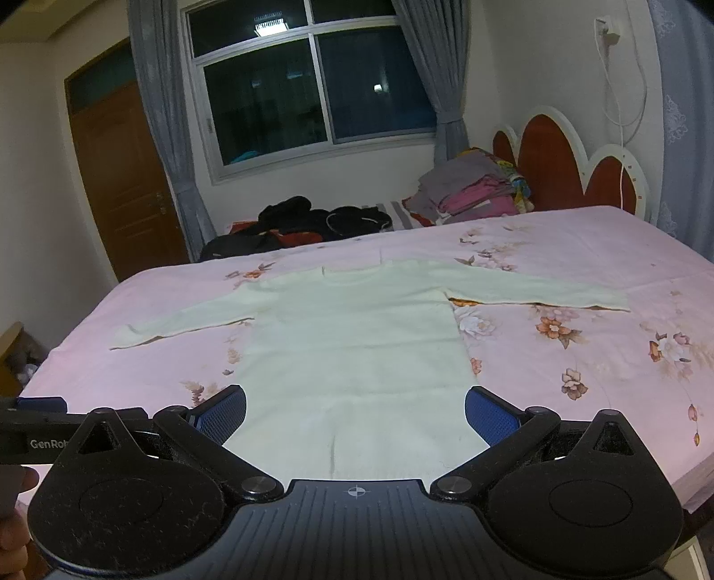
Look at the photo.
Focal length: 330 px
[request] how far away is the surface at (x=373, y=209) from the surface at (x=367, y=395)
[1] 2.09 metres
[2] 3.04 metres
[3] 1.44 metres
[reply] [3] 1.44 metres
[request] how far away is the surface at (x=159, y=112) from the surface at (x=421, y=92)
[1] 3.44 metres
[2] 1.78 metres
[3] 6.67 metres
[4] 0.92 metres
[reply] [2] 1.78 metres
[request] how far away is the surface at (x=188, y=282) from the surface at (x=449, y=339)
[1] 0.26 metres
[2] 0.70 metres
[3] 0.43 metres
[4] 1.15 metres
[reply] [2] 0.70 metres
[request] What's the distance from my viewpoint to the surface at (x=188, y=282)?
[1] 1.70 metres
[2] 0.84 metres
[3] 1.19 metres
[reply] [2] 0.84 metres
